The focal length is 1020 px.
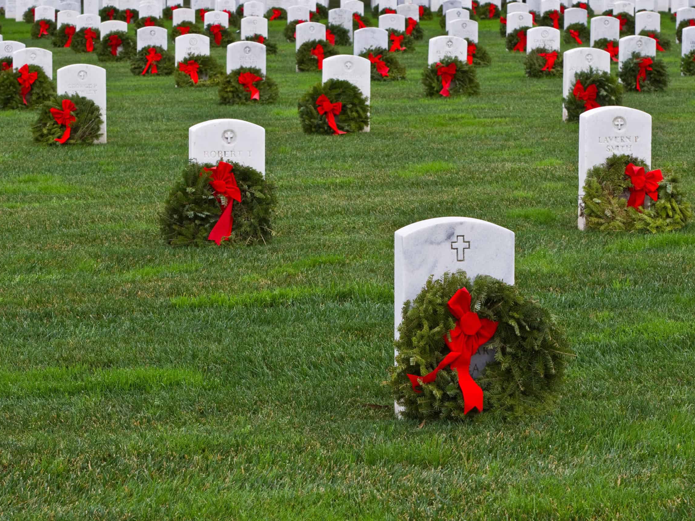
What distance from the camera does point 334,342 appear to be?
582 centimetres

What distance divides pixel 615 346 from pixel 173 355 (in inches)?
96.1

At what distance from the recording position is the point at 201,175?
8.28m

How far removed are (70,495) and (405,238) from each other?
176cm

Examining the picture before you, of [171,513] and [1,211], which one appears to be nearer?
[171,513]

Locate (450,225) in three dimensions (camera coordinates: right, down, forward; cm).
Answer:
(45, -16, 453)

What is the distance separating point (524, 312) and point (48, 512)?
7.15 feet

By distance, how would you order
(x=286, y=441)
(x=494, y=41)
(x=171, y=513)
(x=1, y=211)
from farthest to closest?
(x=494, y=41) > (x=1, y=211) > (x=286, y=441) > (x=171, y=513)

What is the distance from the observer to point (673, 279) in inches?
277

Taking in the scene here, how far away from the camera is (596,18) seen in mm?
24871

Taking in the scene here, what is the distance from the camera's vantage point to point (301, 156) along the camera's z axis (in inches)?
499

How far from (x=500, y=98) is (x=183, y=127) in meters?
5.99

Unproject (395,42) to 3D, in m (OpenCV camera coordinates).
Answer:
(1.24, -5.59, 26.24)

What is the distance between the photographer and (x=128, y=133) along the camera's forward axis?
14729 mm

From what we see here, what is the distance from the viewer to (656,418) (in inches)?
178

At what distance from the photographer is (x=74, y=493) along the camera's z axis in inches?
150

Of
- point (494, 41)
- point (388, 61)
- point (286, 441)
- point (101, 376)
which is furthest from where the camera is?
point (494, 41)

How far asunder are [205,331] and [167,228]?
2464 millimetres

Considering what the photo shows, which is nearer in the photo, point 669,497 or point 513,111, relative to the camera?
point 669,497

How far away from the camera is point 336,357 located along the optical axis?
5597 millimetres

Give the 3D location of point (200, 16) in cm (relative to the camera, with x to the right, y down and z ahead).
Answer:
(-491, -814, 3401)

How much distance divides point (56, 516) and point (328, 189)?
7.38 m

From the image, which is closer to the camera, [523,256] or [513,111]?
[523,256]
